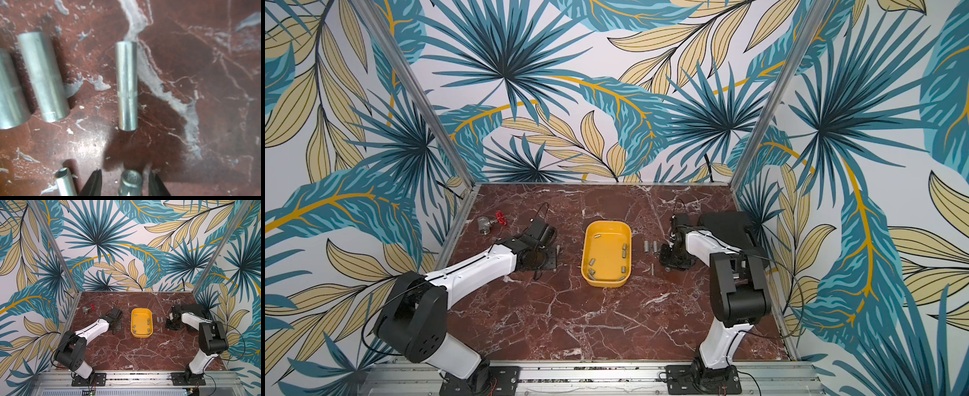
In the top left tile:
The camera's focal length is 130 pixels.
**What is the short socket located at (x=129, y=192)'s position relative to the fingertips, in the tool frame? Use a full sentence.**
My fingers reach the short socket located at (x=129, y=192) once I move 0.1 in right, 0.2 in down and 0.3 in back.

